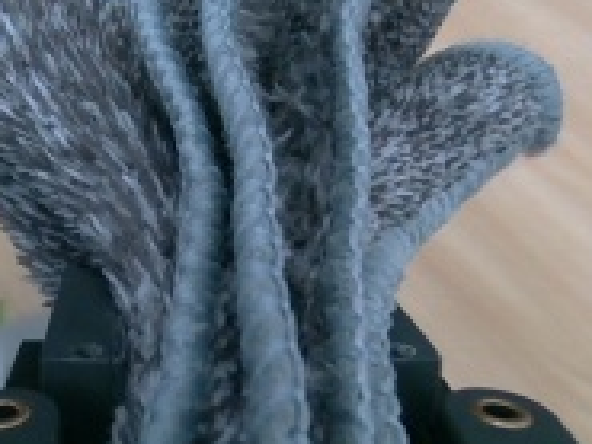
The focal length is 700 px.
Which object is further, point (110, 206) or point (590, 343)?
point (590, 343)

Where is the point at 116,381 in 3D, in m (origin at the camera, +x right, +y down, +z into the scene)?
(-0.021, 0.018, 0.077)

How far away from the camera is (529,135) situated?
4.53 inches

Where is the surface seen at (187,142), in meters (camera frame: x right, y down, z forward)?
(-0.014, -0.010, 0.088)

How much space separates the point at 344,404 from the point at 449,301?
0.21 metres

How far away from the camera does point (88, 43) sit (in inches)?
4.17

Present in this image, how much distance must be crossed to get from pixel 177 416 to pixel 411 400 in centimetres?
2.8

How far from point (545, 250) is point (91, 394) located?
0.24 metres

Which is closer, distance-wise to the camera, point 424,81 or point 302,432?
point 302,432

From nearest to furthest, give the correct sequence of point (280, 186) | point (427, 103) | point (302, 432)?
point (302, 432)
point (280, 186)
point (427, 103)

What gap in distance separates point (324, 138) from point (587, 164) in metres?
0.25

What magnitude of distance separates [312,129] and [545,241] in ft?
0.72

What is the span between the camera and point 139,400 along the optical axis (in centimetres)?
7.6

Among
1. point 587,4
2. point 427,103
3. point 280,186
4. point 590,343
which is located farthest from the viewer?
point 587,4

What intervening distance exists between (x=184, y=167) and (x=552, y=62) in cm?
28.9

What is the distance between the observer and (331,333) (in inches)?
2.84

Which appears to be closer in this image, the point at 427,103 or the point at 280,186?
the point at 280,186

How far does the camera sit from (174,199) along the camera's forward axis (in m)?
0.09

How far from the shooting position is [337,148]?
89mm

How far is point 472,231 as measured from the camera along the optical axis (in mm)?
288

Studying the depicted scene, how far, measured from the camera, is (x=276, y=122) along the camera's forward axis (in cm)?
9.1

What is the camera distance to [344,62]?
0.320ft

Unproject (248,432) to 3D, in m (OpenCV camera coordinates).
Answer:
(-0.005, 0.020, 0.064)
